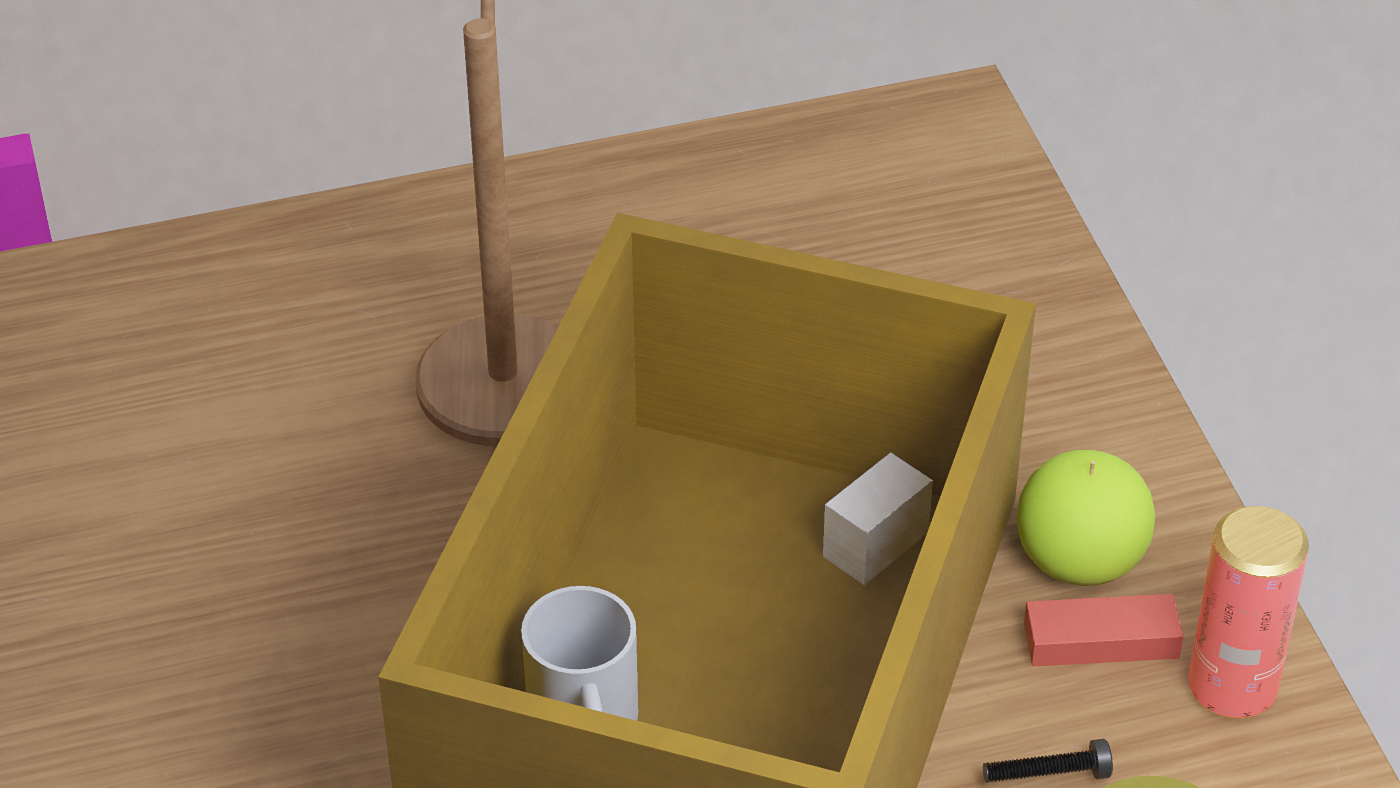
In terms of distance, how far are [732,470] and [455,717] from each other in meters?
0.380

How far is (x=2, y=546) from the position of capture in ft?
6.084

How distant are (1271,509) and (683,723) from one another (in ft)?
1.183

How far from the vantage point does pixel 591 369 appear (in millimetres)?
1784

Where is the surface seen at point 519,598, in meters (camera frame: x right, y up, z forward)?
(-0.105, -0.119, 1.742)

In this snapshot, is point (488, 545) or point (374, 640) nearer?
point (488, 545)

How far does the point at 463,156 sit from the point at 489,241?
1471 millimetres

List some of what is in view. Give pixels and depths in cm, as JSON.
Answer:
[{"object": "can", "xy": [1247, 611], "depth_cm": 168.5}, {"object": "mug", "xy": [582, 643], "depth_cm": 175.9}]

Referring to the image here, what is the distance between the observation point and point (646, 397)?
190.1 cm

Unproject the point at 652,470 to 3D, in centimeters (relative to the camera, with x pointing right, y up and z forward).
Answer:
(-3.0, -4.8, 189.4)

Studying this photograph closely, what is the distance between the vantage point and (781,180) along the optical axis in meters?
2.093

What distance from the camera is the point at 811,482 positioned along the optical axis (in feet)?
6.190

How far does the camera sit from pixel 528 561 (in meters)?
1.743

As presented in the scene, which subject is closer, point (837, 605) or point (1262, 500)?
point (837, 605)

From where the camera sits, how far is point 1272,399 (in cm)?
303.7

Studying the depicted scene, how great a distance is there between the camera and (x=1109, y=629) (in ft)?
5.834

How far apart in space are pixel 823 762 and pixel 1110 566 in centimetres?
21.3
